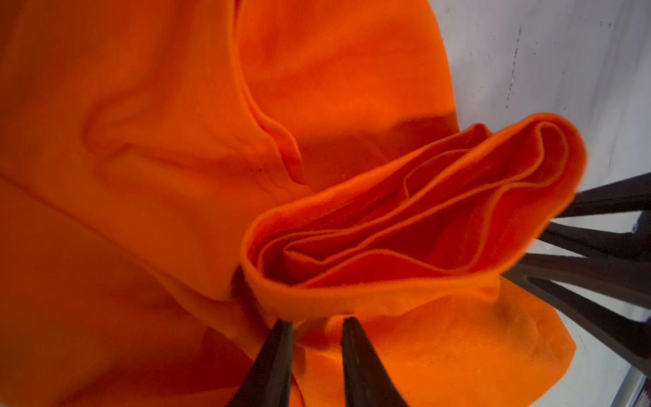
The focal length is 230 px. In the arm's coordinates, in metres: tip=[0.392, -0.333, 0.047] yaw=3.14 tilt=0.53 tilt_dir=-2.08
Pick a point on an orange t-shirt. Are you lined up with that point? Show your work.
Orange t-shirt: at (143, 95)
Going straight down, the gripper lands at: (320, 328)
Error right in the image ≈ -0.065 m
Error up in the image ≈ 0.088 m
Image right, in the arm's axes = (cos(yaw), sin(yaw)) = (cos(3.14), sin(3.14)) = (-1.000, 0.002)
Image up, in the arm's axes = (-sin(yaw), cos(yaw)) = (-0.002, -1.000)
Move = error right × image right + error up × image up = -0.065 × (-1.000, 0.002) + 0.088 × (-0.002, -1.000) = (0.065, -0.088) m
Target = tip + move = (0.392, -0.333) + (0.065, -0.088) = (0.457, -0.421) m
Distance to move = √(0.065² + (-0.088)²) = 0.109 m
Lined up (within 0.02 m)? 0.109 ≥ 0.02, so no
